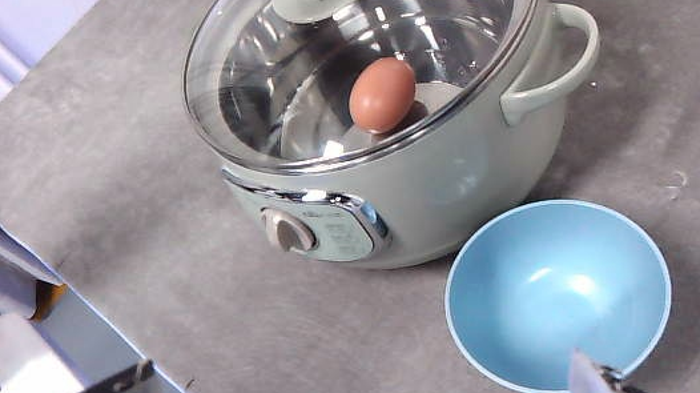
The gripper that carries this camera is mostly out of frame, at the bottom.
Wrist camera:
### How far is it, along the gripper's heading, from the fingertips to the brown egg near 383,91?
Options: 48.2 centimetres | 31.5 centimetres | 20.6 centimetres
31.5 centimetres

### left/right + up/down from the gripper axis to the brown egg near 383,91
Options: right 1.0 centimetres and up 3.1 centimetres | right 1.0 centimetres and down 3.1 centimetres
right 1.0 centimetres and up 3.1 centimetres

